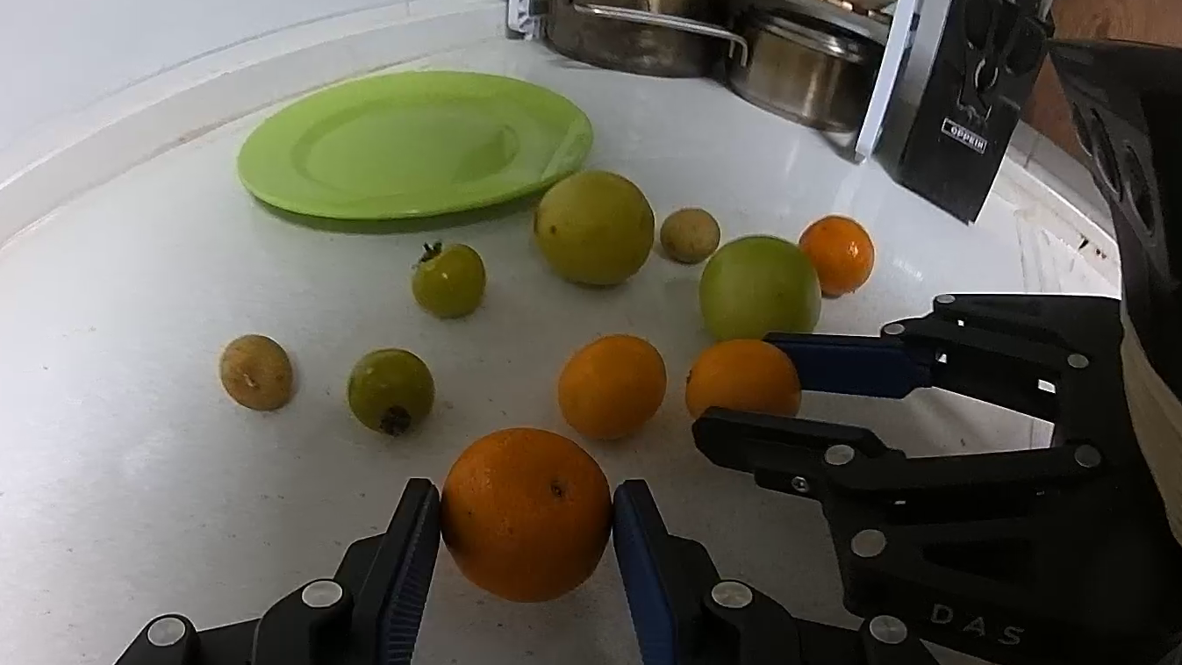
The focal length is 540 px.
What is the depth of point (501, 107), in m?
0.358
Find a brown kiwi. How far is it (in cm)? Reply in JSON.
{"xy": [256, 372], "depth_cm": 16.8}
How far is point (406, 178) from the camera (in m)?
0.289
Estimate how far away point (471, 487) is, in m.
0.115
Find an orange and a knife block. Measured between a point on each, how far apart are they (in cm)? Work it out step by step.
Orange: at (524, 518), depth ~ 11.0 cm
Knife block: at (958, 118), depth ~ 30.0 cm
Offset in the image plane ~ 42.2 cm
Depth offset = 30.0 - 11.0 = 19.0 cm
Total distance = sqrt(offset in the image plane**2 + depth offset**2) = sqrt(42.2**2 + 19.0**2) = 46.3 cm
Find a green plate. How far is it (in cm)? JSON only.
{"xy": [392, 146], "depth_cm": 31.9}
